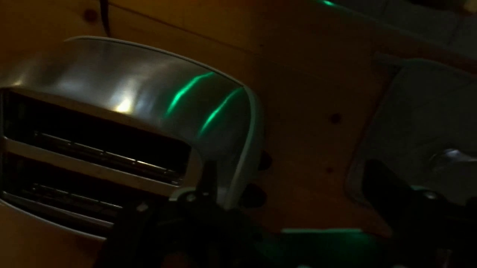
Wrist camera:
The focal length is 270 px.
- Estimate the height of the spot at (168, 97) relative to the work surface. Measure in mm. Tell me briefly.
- Its height is 156 mm.
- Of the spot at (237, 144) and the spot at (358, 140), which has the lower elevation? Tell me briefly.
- It's the spot at (358, 140).
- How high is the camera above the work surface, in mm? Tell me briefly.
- It's 365 mm up.
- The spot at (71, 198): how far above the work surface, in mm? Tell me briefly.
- It's 163 mm up.
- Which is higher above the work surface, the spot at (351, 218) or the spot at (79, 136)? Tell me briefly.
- The spot at (79, 136) is higher.
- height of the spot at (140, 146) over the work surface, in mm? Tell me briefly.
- Its height is 160 mm.
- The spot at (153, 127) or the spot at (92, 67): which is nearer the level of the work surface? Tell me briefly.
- It's the spot at (92, 67).
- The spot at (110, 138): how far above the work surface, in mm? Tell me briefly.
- Its height is 159 mm.
